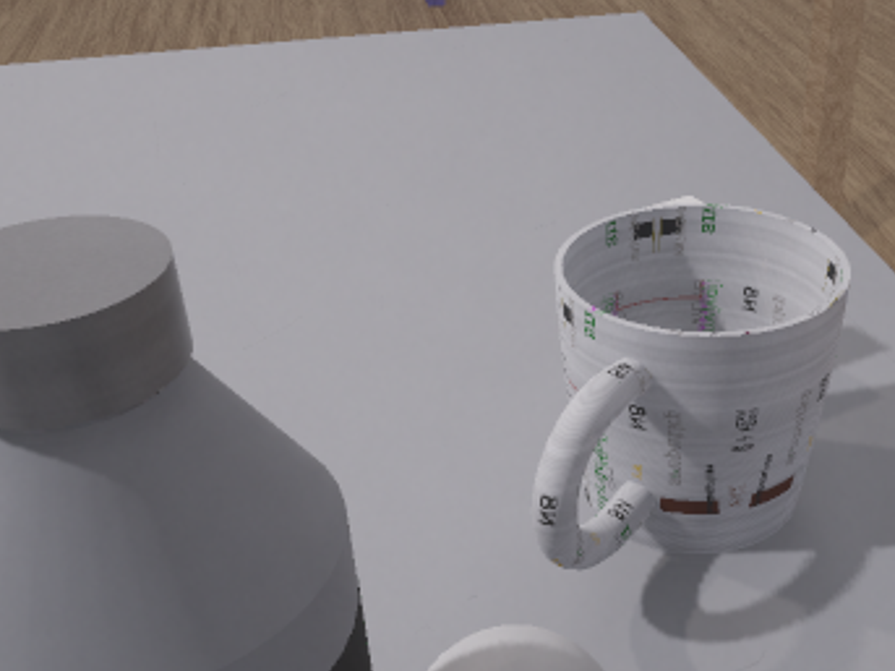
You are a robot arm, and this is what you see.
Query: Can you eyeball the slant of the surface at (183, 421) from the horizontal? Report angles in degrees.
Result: 57 deg
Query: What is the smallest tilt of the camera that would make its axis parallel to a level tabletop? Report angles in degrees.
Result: 29 deg
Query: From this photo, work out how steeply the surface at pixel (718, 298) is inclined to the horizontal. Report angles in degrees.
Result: 85 deg
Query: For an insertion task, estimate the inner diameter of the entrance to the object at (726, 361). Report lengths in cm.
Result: 7 centimeters
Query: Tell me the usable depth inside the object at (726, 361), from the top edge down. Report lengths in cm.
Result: 6 centimeters
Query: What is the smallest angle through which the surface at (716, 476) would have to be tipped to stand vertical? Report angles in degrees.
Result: 6 deg
